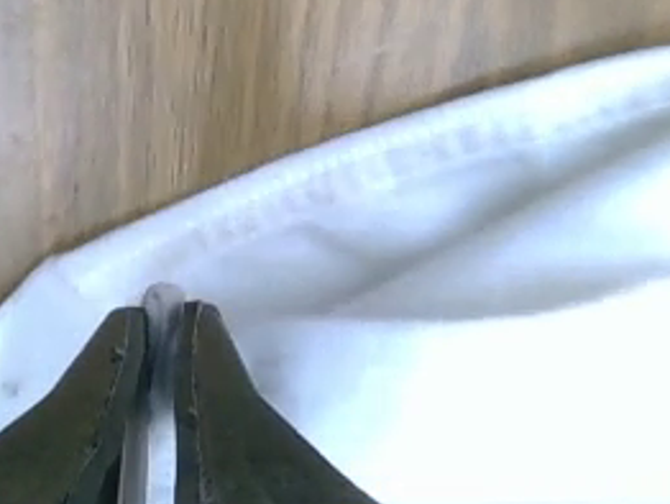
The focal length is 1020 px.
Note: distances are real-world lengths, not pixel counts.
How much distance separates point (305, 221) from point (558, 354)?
0.05 m

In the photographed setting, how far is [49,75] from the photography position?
18.3 cm

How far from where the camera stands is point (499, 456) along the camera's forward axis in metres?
0.21

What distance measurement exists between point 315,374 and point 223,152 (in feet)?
0.15

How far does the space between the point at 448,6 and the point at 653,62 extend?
0.124 ft

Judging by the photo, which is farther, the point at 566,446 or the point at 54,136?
the point at 566,446

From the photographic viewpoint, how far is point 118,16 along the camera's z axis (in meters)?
0.18

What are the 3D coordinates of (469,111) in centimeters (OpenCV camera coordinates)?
(2.4, -2.6, 18.9)

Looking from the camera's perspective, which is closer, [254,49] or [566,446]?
[254,49]

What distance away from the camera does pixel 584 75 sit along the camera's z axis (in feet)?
0.62

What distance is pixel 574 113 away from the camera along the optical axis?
190mm

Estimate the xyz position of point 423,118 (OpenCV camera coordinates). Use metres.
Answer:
(0.016, -0.025, 0.190)

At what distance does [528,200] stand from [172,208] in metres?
0.07

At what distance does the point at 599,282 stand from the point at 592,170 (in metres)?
0.02

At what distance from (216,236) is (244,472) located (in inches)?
4.35

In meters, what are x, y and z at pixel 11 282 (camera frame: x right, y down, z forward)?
(-0.066, 0.006, 0.202)

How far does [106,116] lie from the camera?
0.19 meters

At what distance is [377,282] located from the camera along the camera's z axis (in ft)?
0.64

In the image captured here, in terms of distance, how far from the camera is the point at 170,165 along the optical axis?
0.633 feet

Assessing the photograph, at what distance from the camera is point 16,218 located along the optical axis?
0.20 m
